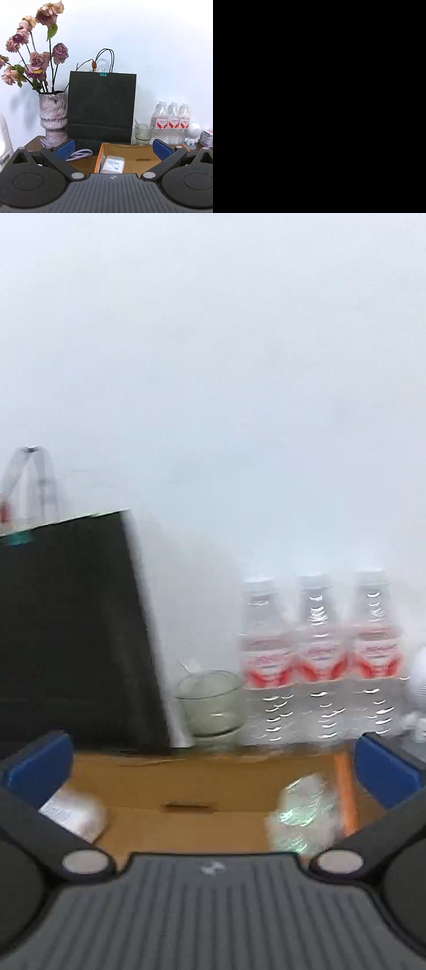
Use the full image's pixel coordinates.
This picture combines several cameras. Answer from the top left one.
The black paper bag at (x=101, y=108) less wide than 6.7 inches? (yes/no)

No.

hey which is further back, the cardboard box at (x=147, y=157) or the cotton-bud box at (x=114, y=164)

The cardboard box.

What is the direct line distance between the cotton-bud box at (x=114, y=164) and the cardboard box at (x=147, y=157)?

6.2 inches.

